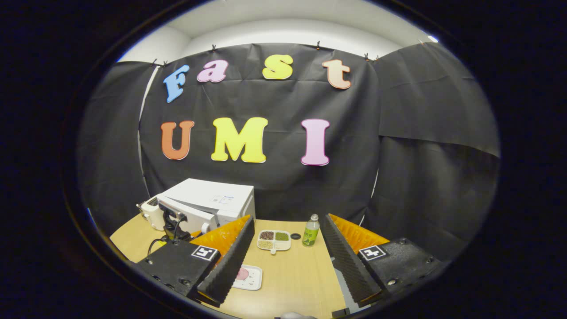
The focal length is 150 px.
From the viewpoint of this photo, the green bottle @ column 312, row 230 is 518 mm away.
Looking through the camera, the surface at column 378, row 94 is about 716 mm away.
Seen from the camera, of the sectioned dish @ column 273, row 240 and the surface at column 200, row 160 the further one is the surface at column 200, row 160.
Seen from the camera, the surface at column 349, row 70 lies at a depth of 704 mm.
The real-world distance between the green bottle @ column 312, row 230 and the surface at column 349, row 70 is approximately 1122 mm.
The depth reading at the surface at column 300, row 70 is 735 mm.
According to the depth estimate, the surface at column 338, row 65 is 704 mm from the camera.
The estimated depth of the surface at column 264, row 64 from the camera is 729 mm.
